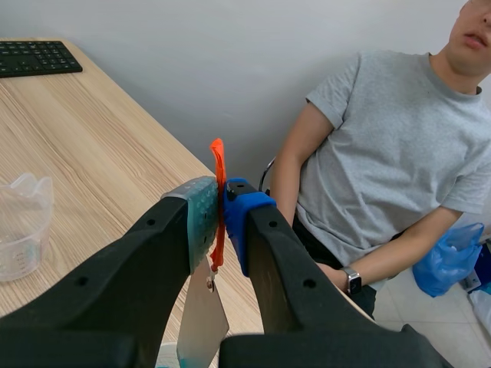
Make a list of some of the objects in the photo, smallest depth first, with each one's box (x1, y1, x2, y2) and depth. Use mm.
1. clear plastic measuring cup: [0, 173, 54, 281]; 428 mm
2. black keyboard: [0, 41, 83, 78]; 642 mm
3. smartwatch: [342, 267, 362, 295]; 711 mm
4. blue plastic bag: [413, 223, 484, 297]; 1612 mm

